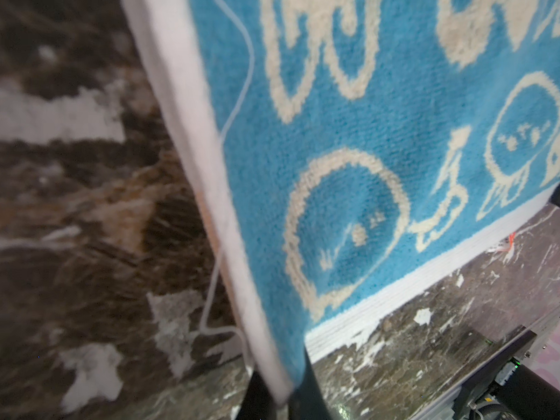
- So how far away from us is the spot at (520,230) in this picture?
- Around 192 millimeters
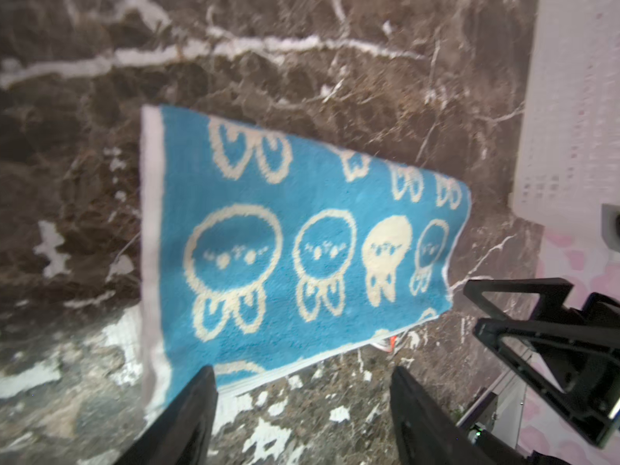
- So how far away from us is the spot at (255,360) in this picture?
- Around 141 millimeters
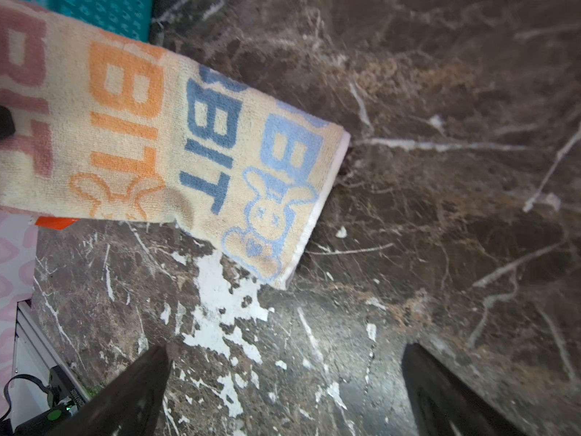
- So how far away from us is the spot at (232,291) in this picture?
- Around 236 millimeters
